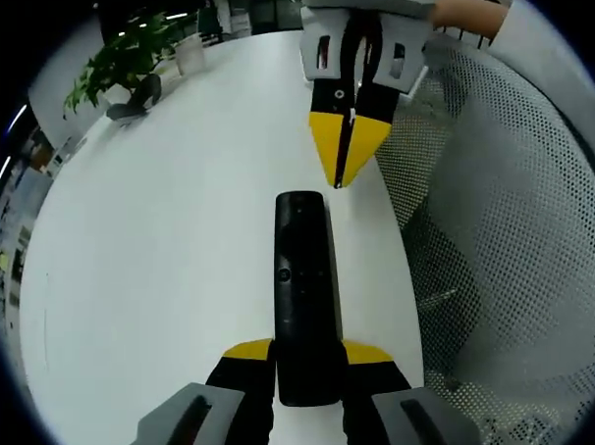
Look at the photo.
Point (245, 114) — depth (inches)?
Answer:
about 10.5 in
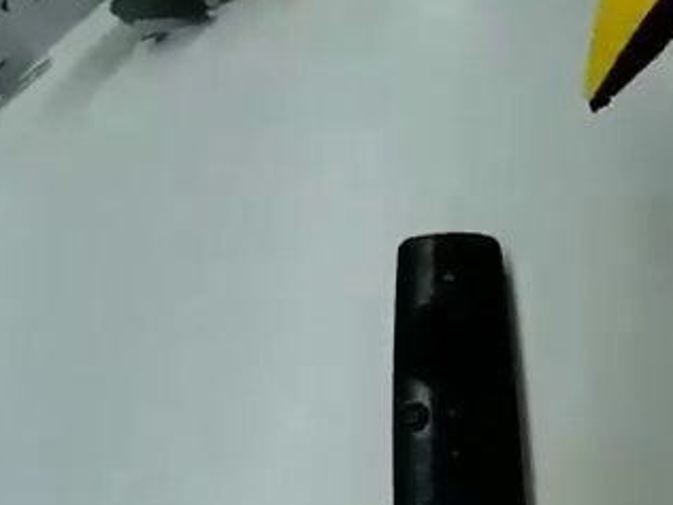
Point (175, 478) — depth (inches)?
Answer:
about 6.0 in
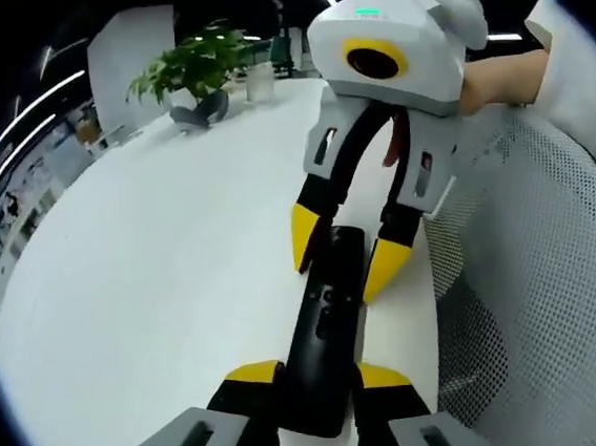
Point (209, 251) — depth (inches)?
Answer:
about 7.7 in
